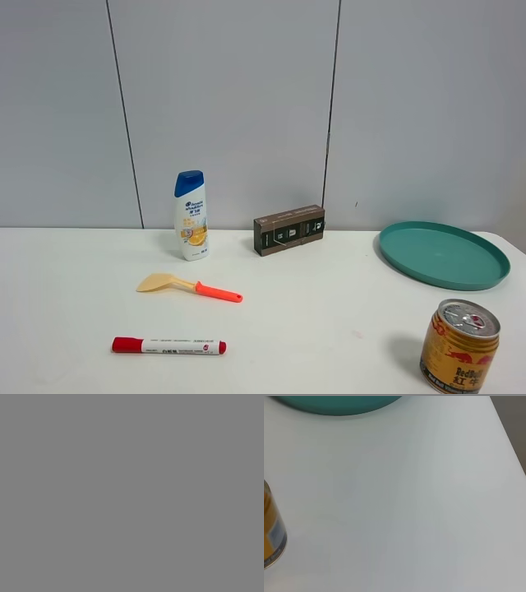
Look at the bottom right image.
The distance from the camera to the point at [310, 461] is 44.9 cm.
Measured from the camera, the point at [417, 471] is 44.9 cm away.
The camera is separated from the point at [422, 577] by 37.4 cm.
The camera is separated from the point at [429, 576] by 37.5 cm.
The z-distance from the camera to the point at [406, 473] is 44.7 cm.
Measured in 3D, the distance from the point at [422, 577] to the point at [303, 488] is 15.1 cm.
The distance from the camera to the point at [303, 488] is 42.7 cm.
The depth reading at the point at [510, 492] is 43.9 cm.
